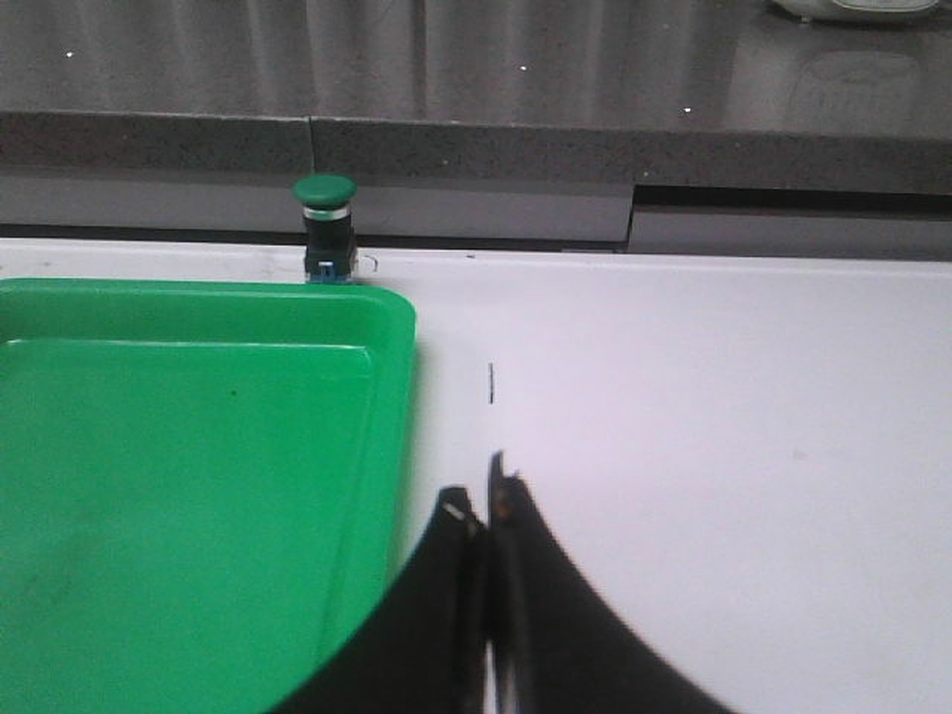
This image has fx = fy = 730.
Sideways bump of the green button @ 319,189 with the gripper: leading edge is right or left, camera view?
Left
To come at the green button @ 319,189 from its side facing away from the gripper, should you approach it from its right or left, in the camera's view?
Left
